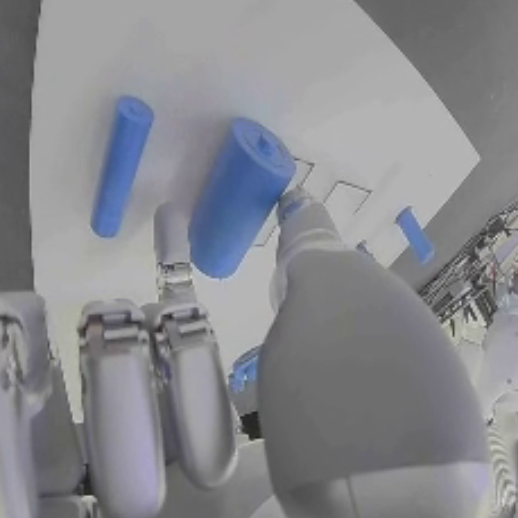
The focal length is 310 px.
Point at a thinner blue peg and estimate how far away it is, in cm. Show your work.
Location: (121, 161)
Edges: (108, 236), (137, 98)
Apparent span = √((137 − 108)² + (236 − 98)²) = 141 px
True span ≈ 5.0 cm
Depth = focal length × true span / apparent span = 310 × 5.0 / 141 = 11.0 cm
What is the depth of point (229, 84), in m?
0.12
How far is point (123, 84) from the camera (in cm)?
10.0
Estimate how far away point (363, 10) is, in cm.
11.8
